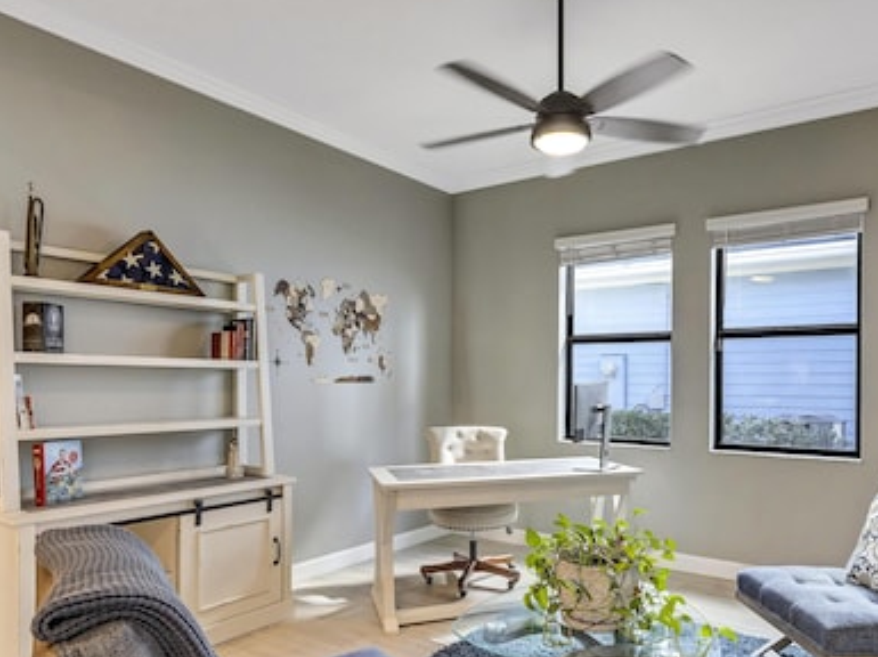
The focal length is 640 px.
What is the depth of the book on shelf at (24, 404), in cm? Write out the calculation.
Endpoints: (19, 371), (27, 430)
Actual size ≈ 23.8 cm
Apparent size = √((27 - 19)² + (430 - 371)²) = 60 px
Depth = focal length × actual size / apparent size = 640 × 23.8 / 60 = 253.9 cm
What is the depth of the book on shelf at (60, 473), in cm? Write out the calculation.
Endpoints: (57, 440), (57, 503)
Actual size ≈ 26.5 cm
Apparent size = 503 - 440 = 63 px
Depth = focal length × actual size / apparent size = 640 × 26.5 / 63 = 269.2 cm
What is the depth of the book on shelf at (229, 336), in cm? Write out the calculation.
Endpoints: (209, 339), (255, 339)
Actual size ≈ 24.4 cm
Apparent size = 255 - 209 = 46 px
Depth = focal length × actual size / apparent size = 640 × 24.4 / 46 = 339.5 cm
